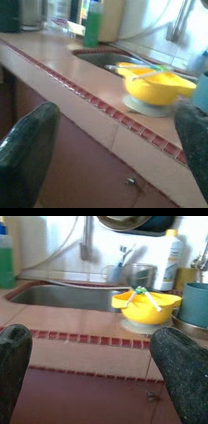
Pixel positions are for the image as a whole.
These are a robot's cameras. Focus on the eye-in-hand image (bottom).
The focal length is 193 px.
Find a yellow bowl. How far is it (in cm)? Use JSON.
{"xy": [144, 306], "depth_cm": 35.5}
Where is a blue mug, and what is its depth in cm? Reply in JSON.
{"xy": [202, 303], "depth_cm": 35.4}
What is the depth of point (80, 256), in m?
0.84
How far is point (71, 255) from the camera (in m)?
0.84
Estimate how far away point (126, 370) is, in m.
0.36
